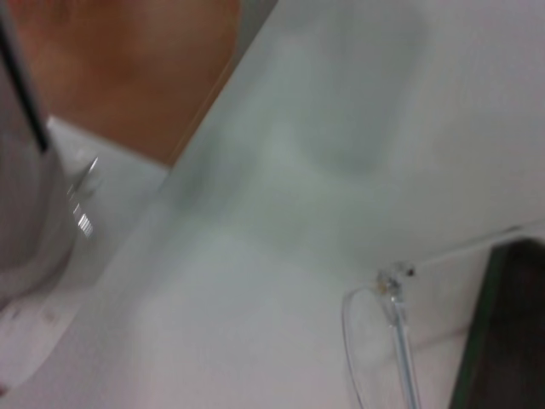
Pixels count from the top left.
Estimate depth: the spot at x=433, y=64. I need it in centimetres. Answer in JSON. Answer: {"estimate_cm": 38.0}
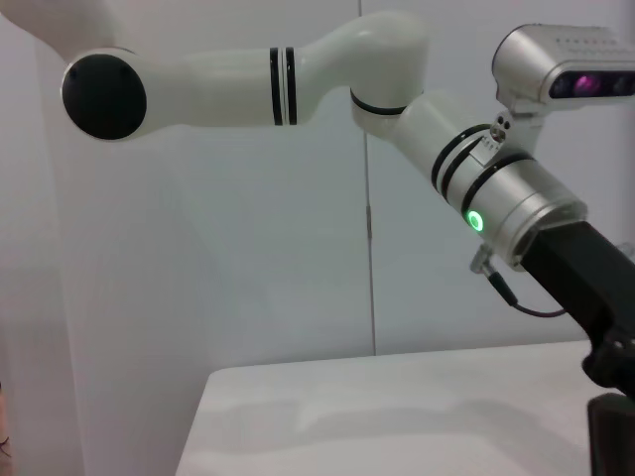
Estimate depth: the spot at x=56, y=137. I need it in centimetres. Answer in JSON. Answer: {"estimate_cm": 74.8}
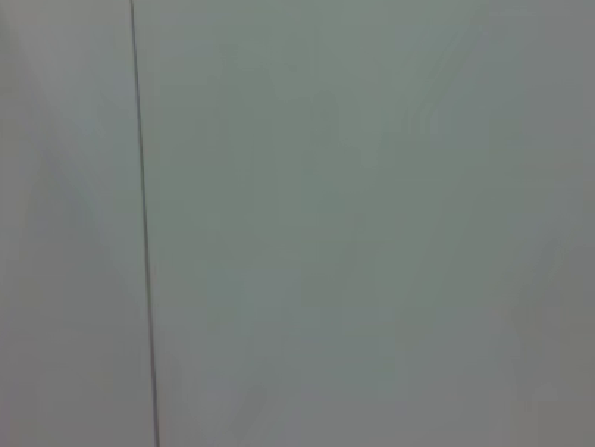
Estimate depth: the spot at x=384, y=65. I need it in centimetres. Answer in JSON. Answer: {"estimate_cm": 53.4}
